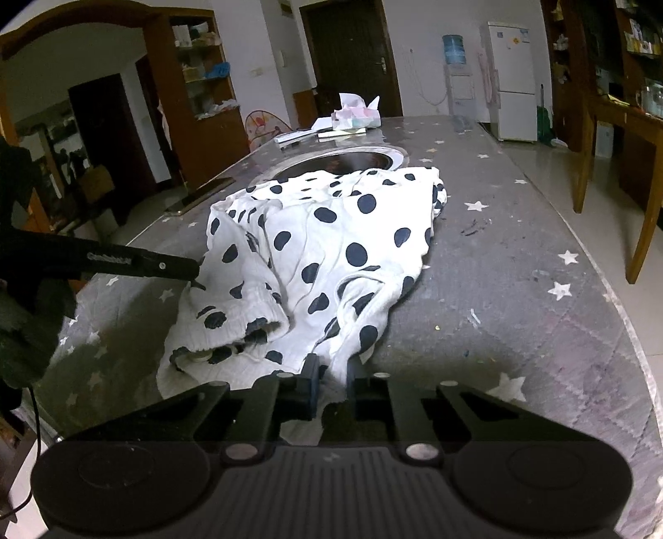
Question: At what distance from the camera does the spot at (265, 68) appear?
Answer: approx. 2687mm

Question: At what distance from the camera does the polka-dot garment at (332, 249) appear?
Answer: approx. 271mm

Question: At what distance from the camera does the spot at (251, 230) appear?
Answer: approx. 296mm

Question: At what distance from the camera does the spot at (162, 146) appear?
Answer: approx. 3341mm

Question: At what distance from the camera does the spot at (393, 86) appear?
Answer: approx. 3346mm

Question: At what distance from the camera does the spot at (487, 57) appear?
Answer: approx. 2448mm

